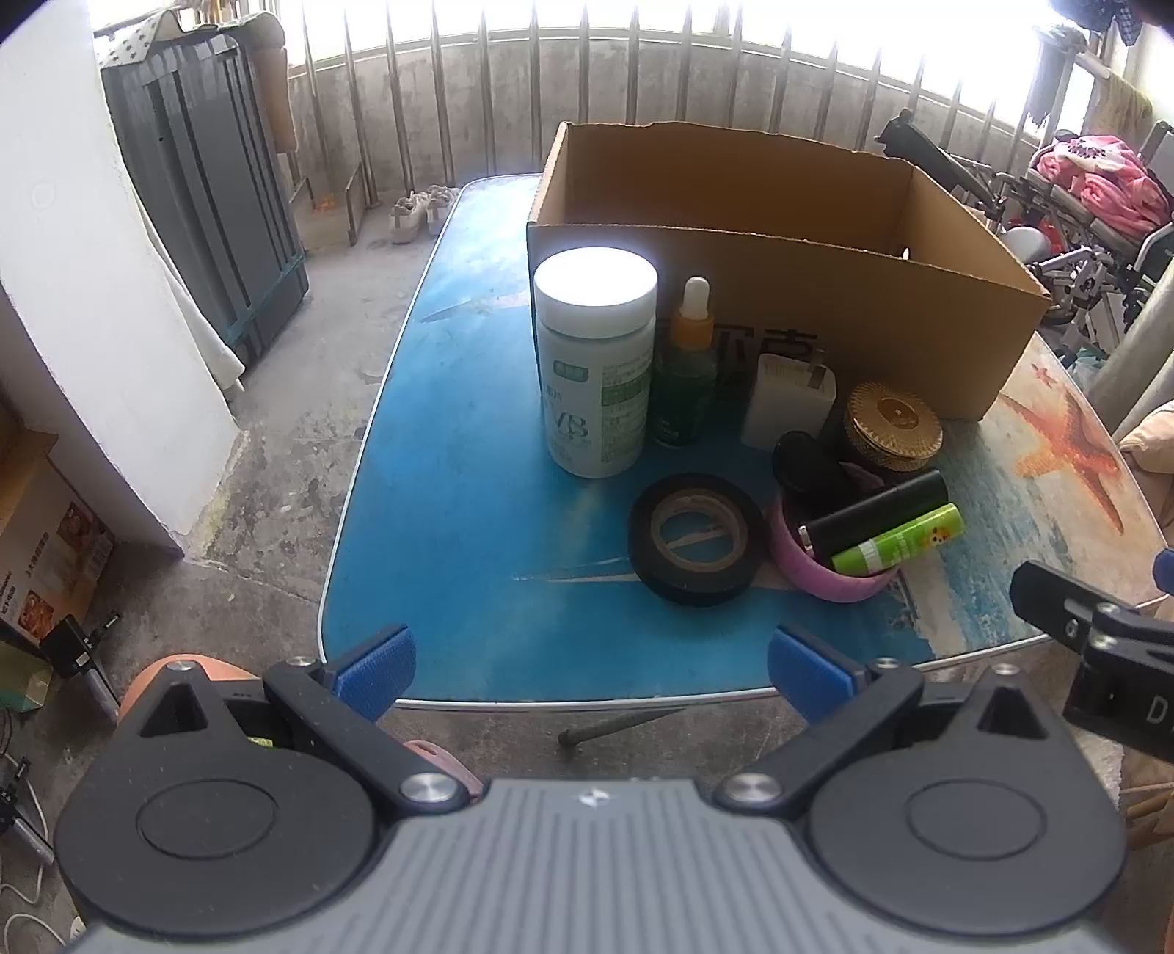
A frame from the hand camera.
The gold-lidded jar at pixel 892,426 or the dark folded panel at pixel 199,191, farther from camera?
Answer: The dark folded panel.
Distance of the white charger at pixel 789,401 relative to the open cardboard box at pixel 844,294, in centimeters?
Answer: 6.8cm.
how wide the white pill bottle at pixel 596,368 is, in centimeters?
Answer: 5.1cm.
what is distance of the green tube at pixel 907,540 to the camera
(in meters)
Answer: 0.217m.
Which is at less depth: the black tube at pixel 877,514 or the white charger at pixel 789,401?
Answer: The black tube.
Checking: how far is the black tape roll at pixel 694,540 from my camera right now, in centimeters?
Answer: 25.9cm.
